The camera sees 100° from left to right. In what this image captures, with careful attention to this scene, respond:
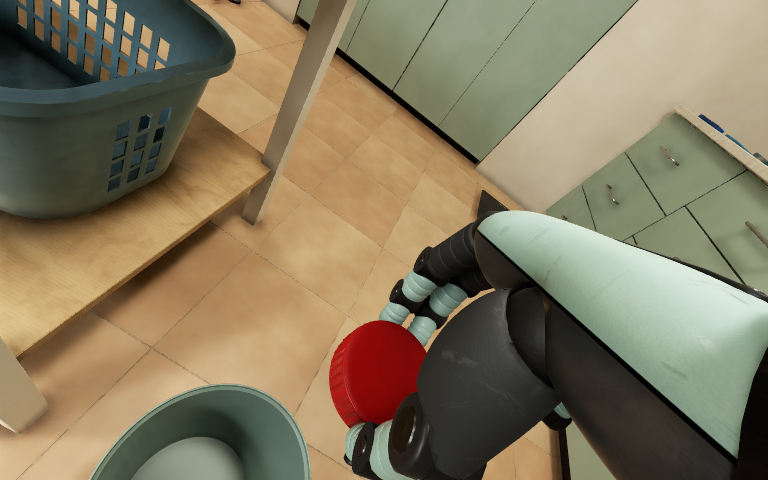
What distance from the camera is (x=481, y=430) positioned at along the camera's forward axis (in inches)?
2.91

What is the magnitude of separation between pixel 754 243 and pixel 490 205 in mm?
1013

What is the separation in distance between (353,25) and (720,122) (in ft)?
6.056

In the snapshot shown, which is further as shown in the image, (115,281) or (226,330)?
(226,330)

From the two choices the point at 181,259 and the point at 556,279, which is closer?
the point at 556,279

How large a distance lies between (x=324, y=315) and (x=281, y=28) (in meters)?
1.651

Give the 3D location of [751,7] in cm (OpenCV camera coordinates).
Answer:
(143.8, -91.0, 127.0)

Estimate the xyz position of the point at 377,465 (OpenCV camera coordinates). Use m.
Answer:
(-0.002, 0.072, 0.104)

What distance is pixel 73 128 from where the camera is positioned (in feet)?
1.202

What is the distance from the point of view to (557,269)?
0.070 m

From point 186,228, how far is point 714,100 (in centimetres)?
213.5

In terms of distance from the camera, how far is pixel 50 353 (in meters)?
0.567

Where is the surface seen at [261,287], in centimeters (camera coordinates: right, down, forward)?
(-31.7, 12.3, 83.9)

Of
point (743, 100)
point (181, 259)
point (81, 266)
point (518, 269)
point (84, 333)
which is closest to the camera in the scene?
point (518, 269)

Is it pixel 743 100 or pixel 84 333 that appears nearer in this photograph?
pixel 84 333

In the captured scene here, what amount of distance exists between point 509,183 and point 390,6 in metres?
1.167

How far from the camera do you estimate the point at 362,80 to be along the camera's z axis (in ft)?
6.265

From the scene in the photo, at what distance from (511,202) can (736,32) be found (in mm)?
1126

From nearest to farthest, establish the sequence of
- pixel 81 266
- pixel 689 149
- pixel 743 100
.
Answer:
pixel 81 266 < pixel 689 149 < pixel 743 100

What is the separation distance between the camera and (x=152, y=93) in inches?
15.65

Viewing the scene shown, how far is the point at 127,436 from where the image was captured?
1.208ft

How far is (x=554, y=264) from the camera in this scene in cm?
7.2

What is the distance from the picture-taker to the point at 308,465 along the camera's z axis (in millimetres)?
437
